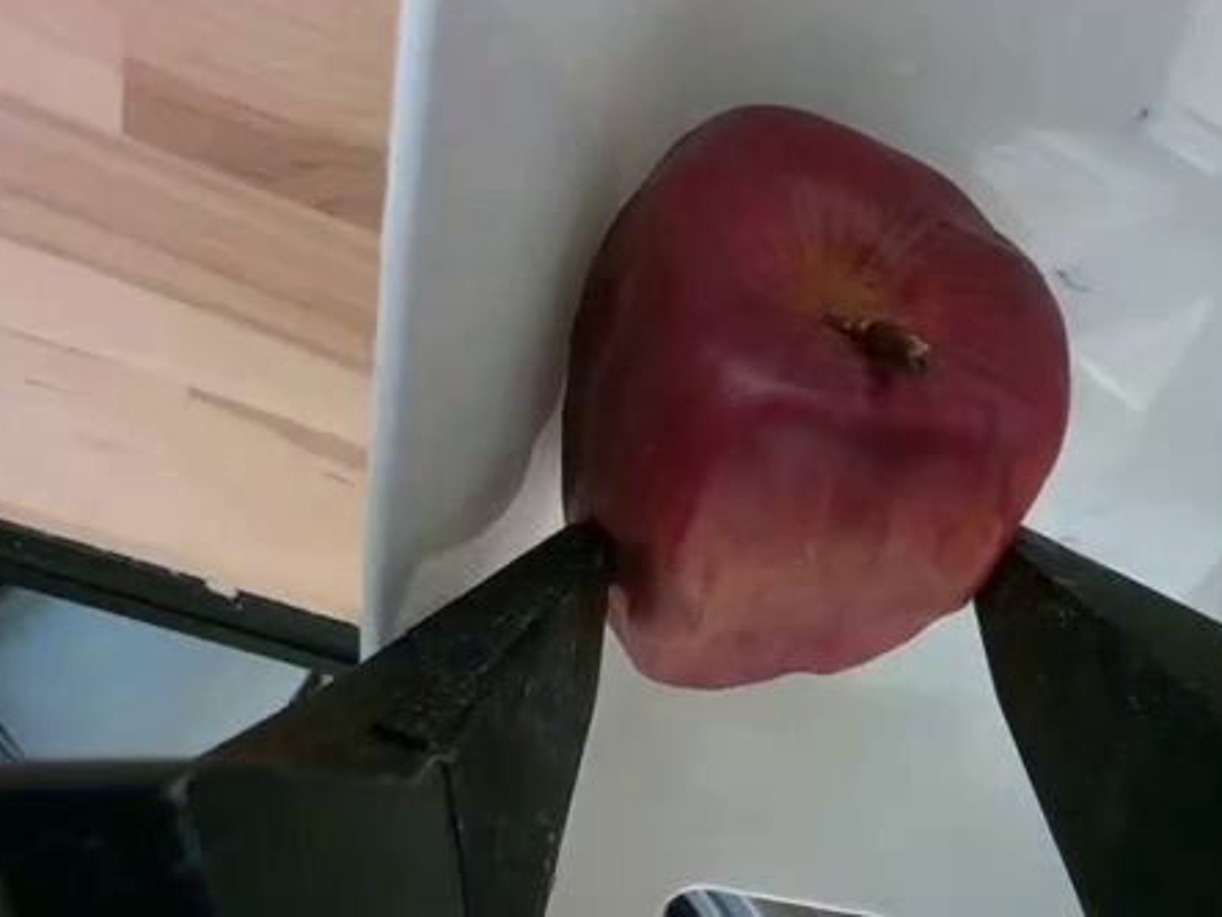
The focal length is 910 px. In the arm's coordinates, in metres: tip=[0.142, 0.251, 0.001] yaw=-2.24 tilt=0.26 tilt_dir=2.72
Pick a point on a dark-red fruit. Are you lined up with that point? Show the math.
Dark-red fruit: at (818, 386)
Where the gripper would land: (815, 578)
Error right in the picture ≈ -0.003 m
Error up in the picture ≈ 0.032 m
Picture right, in the arm's axes = (cos(yaw), sin(yaw)) = (cos(-2.24), sin(-2.24)) = (-0.620, -0.784)
Picture up, in the arm's axes = (-sin(yaw), cos(yaw)) = (0.784, -0.620)
Move = error right · picture right + error up · picture up = -0.003 · (-0.620, -0.784) + 0.032 · (0.784, -0.620) = (0.027, -0.017) m
New position = tip + move = (0.142, 0.251) + (0.027, -0.017) = (0.169, 0.234) m
Length of the move = √(0.027² + (-0.017)²) = 0.032 m
Lined up (within 0.02 m)? 0.032 ≥ 0.02, so no
